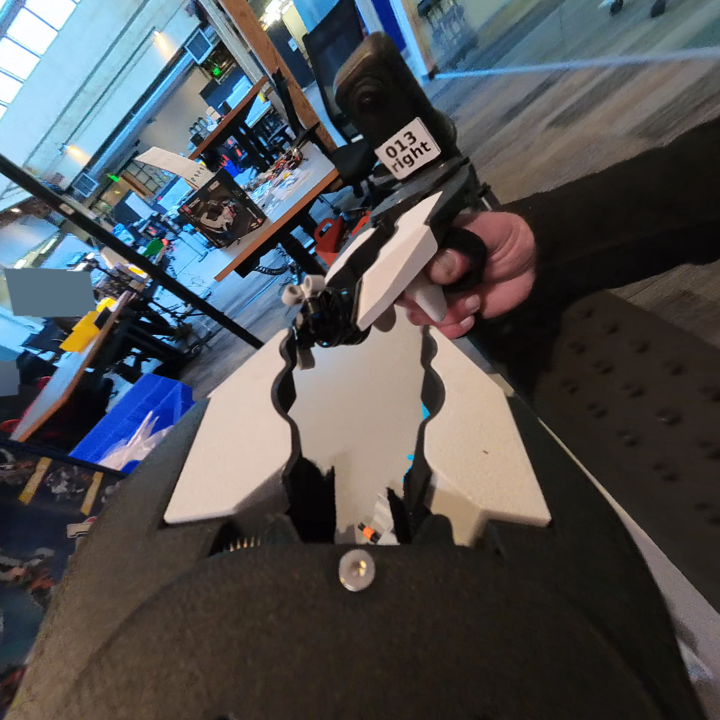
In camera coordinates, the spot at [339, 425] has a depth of 33.8 cm.
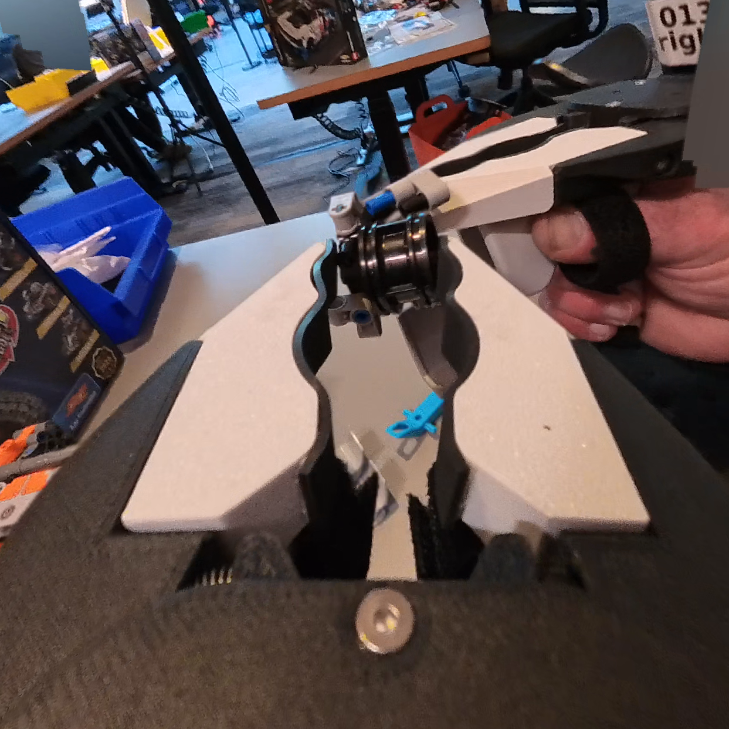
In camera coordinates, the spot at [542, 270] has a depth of 18.5 cm.
